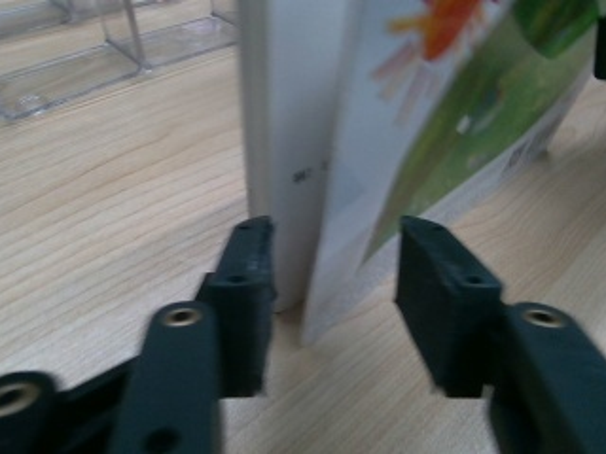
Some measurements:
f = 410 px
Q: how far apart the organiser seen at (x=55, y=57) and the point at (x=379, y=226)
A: Estimated: 24.3 centimetres.
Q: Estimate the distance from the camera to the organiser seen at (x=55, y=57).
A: That's 25.3 centimetres.
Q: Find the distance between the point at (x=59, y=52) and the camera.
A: The point at (x=59, y=52) sits about 25.9 centimetres away.
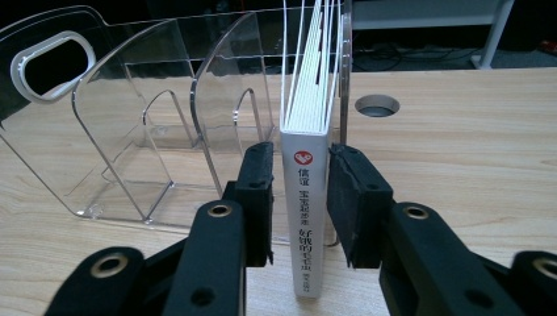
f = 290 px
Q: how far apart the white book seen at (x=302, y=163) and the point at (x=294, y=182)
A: Estimated: 0.9 centimetres.
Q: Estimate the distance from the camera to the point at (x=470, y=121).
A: That's 29.2 centimetres.
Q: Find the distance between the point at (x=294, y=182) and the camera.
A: The point at (x=294, y=182) sits about 10.3 centimetres away.
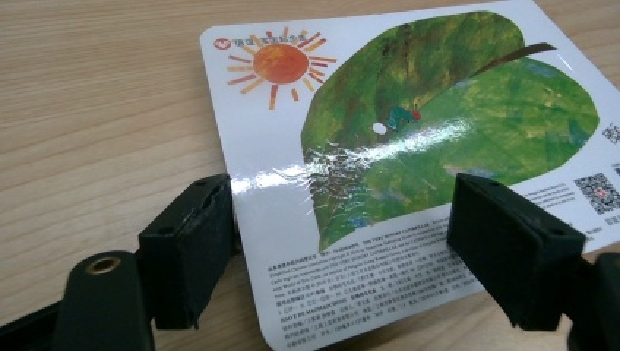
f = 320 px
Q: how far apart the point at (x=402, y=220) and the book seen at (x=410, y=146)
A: Estimated: 2.9 centimetres.
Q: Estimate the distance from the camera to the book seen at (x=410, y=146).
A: That's 11.4 centimetres.
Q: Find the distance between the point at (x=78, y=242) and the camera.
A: The point at (x=78, y=242) sits about 10.1 centimetres away.
